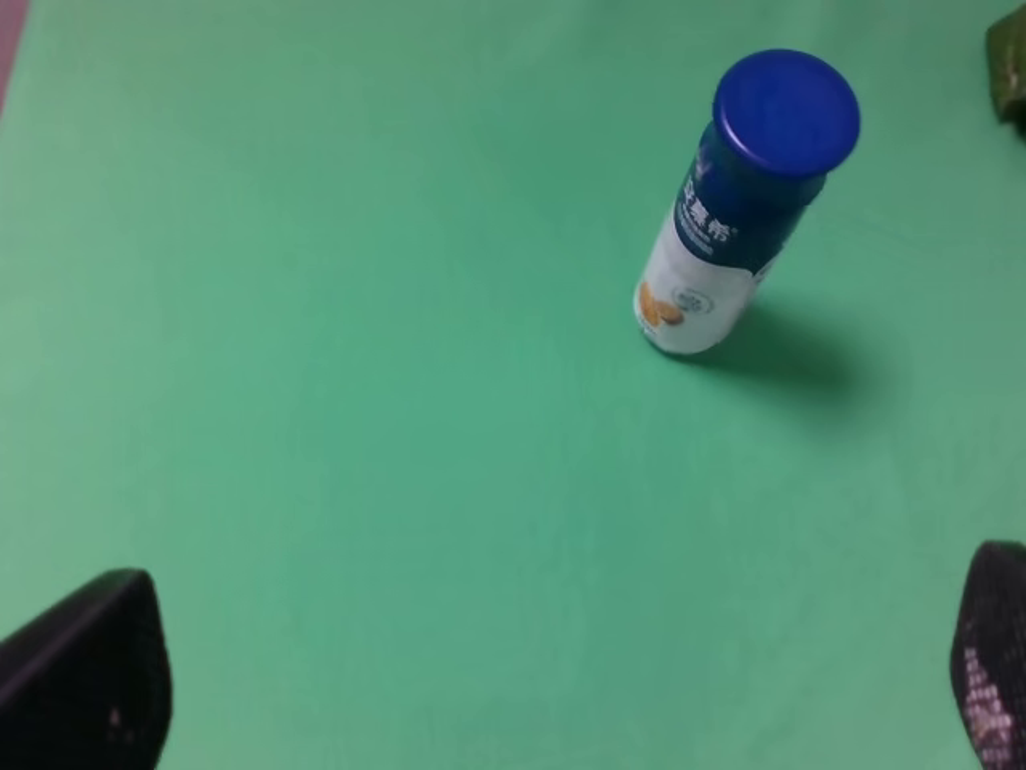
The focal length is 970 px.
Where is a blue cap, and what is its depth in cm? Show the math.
Pixel: (786, 108)
Edges: (714, 113), (858, 113)
Apparent size = 858 - 714 = 144 px
Actual size ~ 4.7 cm
Distance from the camera = focal length * actual size / apparent size = 970 * 4.7 / 144 = 31.7 cm
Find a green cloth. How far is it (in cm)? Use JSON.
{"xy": [332, 377], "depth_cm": 46.4}
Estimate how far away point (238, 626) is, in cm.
42.6
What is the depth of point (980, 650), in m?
0.105
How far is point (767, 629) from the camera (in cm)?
44.3
